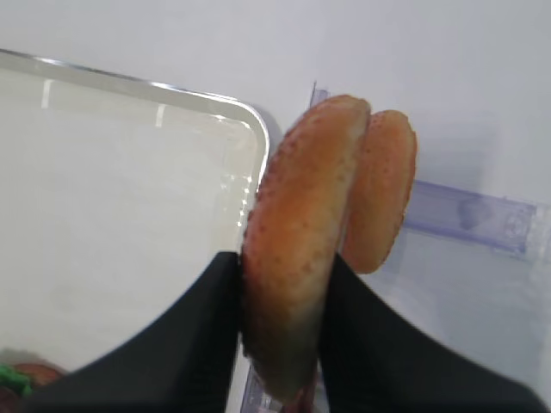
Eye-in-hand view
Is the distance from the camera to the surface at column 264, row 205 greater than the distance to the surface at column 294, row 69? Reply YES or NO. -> NO
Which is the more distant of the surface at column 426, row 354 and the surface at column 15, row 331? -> surface at column 15, row 331
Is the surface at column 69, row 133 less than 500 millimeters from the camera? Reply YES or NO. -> YES
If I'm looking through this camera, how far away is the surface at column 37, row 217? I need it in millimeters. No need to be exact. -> 315
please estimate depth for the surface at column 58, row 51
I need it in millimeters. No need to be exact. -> 311
